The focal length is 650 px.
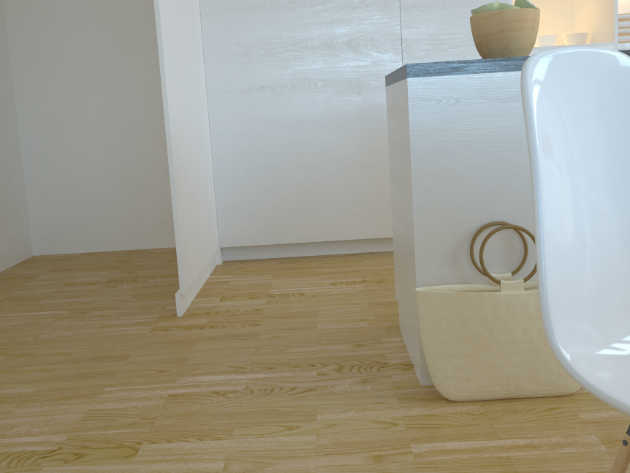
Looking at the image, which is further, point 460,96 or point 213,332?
point 213,332

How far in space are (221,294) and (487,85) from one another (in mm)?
1750

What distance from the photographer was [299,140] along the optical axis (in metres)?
3.62

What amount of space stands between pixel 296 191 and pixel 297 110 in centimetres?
45

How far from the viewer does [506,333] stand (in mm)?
1781

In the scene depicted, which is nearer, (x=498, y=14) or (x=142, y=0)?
(x=498, y=14)

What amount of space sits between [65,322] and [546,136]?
2.46 m

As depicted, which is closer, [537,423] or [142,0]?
[537,423]

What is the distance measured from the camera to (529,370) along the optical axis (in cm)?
181

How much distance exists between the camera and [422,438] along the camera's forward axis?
1666mm

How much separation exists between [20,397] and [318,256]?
1997 mm

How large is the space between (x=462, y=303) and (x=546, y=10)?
2966 millimetres

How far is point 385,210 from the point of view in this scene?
3688 mm

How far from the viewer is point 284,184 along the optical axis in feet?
12.0

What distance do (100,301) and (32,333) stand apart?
0.45m

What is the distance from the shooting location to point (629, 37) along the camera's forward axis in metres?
3.80

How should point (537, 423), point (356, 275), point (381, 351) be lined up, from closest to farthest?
point (537, 423)
point (381, 351)
point (356, 275)

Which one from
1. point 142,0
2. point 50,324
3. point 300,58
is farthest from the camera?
point 142,0

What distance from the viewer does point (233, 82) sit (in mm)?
3559

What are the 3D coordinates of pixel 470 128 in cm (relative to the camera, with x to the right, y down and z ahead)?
(44, -31, 183)

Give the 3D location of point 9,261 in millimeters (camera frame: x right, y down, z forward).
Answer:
(-1900, 153, 4042)

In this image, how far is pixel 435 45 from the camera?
3.51 metres

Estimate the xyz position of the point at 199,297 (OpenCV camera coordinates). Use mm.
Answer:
(-547, 288, 3084)
